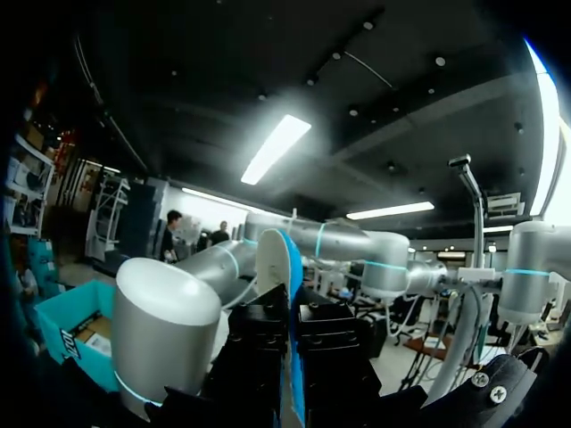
* **pixel (x=440, y=224) or pixel (x=155, y=148) nearer camera:** pixel (x=155, y=148)
* **farther object (pixel (x=296, y=134) | pixel (x=194, y=204)):** pixel (x=194, y=204)
* **estimated depth of pixel (x=276, y=209):** 5.1 m
* **depth reading for pixel (x=227, y=179):** 4.7 m
* **pixel (x=354, y=153) depth from viewpoint:** 2.5 m
* **d(pixel (x=296, y=134), pixel (x=194, y=204)):** 4.0 m
